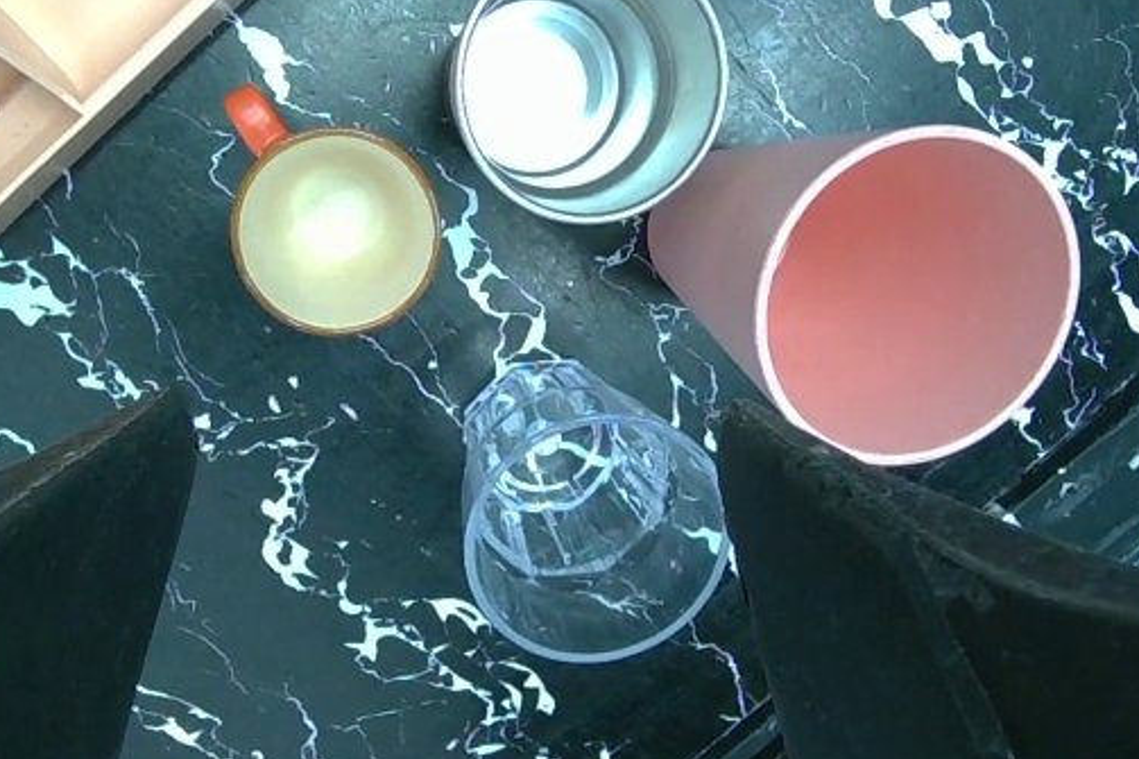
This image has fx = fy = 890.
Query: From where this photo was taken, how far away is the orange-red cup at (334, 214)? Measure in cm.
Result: 27.6 cm
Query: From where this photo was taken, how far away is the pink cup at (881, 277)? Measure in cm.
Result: 29.1 cm
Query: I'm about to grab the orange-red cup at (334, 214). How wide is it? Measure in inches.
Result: 2.4 in
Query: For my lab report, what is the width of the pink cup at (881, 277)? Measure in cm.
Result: 8.4 cm
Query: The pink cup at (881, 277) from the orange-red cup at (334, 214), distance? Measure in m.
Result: 0.179 m
